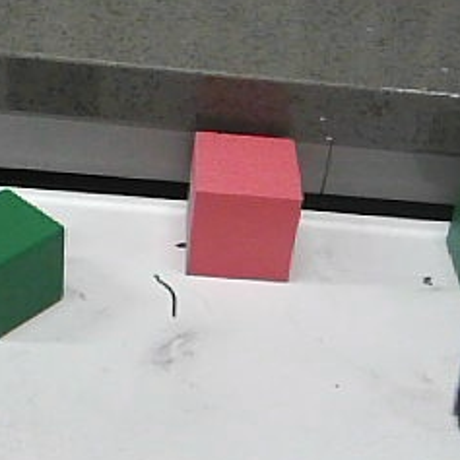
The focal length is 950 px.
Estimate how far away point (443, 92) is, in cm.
56.1
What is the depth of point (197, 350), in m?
0.493
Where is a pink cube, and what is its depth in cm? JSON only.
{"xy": [245, 195], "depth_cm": 51.1}
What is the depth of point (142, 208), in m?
0.589
